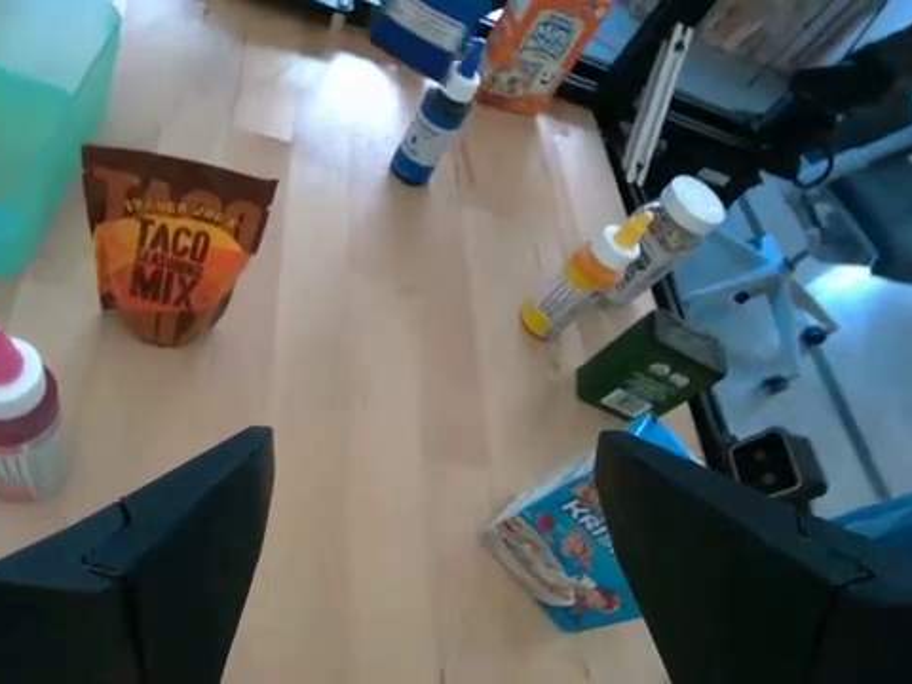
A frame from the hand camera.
<question>If the wrist camera rolled 180 degrees about its lens axis, on which side of the red-capped bottle at x=4, y=386 would the taco mix packet at x=177, y=209 appear, right or left?</question>
<answer>left</answer>
<question>In a pixel editor, which arrow, left or right, would you hold to drag a marker placed on the taco mix packet at x=177, y=209 over to the red-capped bottle at x=4, y=386?</question>
<answer>left</answer>
<question>With y measured upward from the image's bottom edge, which of the red-capped bottle at x=4, y=386 or the taco mix packet at x=177, y=209 comes first when sorting by y descending?</question>
<answer>the taco mix packet</answer>
